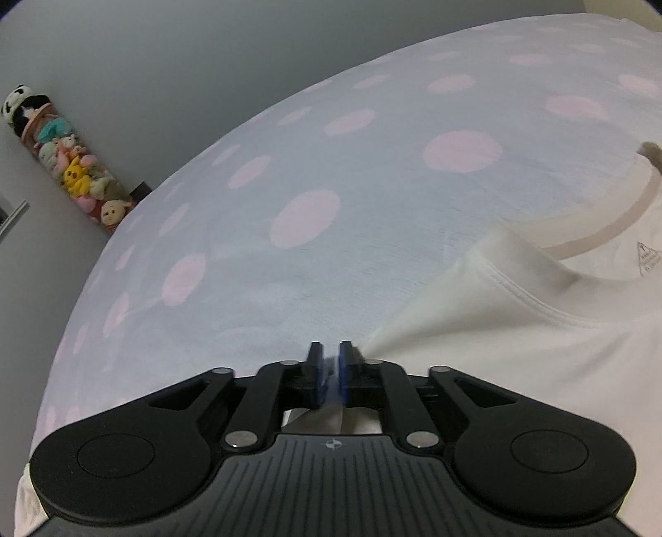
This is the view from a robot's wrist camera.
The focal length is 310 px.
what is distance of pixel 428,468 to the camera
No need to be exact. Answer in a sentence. Pixel 428,468 has a depth from the camera of 5cm.
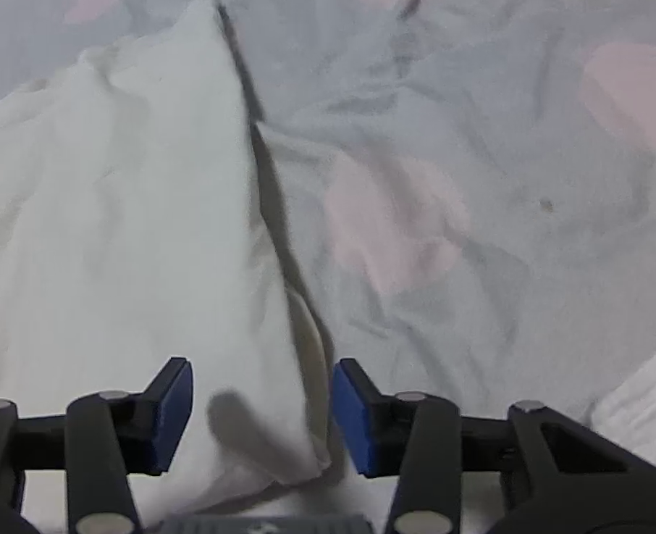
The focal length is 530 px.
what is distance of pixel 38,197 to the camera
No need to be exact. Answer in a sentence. Pixel 38,197 has a depth from the camera of 31cm.
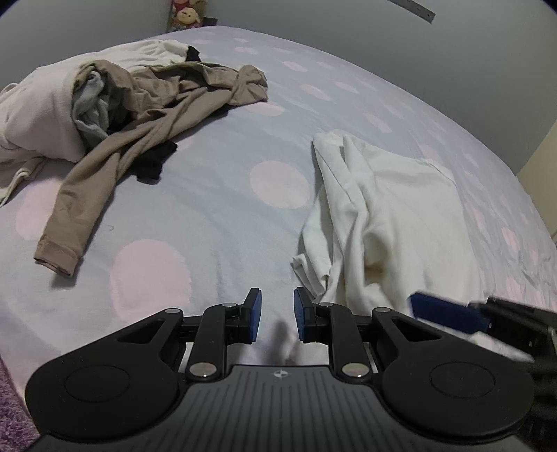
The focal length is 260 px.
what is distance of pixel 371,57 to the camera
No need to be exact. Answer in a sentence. Pixel 371,57 has a depth from the camera of 128cm.
